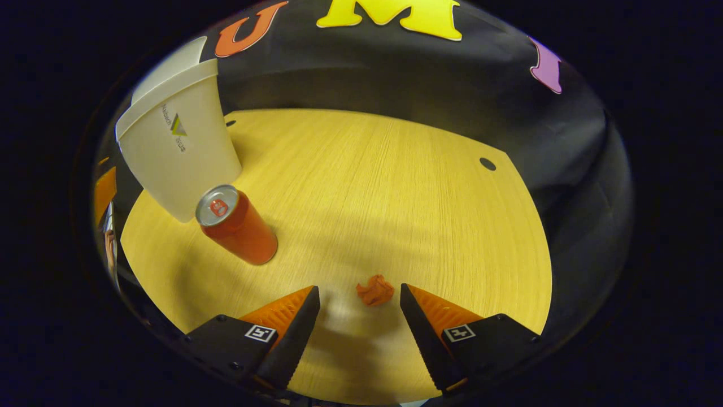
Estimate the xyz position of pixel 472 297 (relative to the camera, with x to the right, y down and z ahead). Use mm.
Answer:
(153, 141, 188)

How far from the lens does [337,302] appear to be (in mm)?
183

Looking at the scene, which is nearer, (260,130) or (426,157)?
(426,157)

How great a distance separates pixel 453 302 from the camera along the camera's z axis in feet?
0.61

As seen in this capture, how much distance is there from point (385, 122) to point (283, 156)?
0.996 feet

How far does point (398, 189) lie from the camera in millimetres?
297

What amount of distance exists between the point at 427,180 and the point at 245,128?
55.6 centimetres

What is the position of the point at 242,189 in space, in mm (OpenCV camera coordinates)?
(-221, -41, 277)

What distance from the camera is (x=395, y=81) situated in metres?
0.37

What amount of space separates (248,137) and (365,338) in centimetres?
56.0

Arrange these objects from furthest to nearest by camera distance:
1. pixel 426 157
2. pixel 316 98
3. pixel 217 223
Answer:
pixel 316 98 > pixel 426 157 > pixel 217 223

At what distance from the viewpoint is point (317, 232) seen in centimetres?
23.8

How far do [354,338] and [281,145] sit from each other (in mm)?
429

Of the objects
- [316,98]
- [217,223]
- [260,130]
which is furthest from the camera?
[316,98]

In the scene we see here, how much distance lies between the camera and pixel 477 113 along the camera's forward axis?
0.38 metres

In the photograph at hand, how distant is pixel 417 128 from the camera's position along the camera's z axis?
45.7 cm

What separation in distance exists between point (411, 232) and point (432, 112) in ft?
1.42

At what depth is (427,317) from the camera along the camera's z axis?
0.09m

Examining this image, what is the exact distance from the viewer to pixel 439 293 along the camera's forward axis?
0.640ft

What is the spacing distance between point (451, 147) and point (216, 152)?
529mm

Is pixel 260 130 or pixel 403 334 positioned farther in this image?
pixel 260 130

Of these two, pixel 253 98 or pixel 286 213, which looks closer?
pixel 286 213

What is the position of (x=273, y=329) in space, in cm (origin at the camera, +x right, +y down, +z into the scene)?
(-4.8, 7.4, 6.8)
